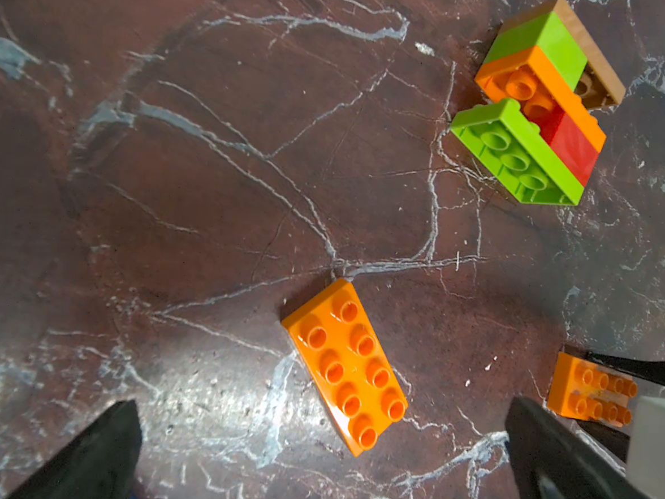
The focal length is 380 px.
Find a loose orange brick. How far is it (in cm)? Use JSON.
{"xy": [344, 368], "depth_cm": 15.2}
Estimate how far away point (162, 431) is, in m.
0.14
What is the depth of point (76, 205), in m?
0.12
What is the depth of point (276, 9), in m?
0.15
